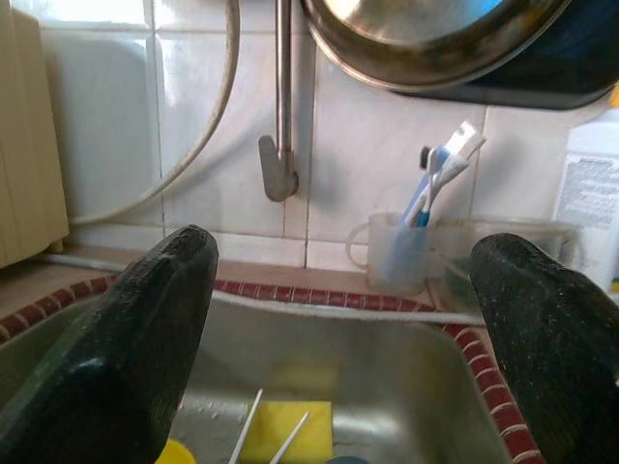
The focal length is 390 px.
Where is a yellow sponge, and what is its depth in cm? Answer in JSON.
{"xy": [276, 418], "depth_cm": 41.4}
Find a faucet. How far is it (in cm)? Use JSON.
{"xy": [280, 178], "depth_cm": 40.1}
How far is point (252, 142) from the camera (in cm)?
46.7
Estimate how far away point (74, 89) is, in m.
0.479
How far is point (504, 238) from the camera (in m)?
0.094
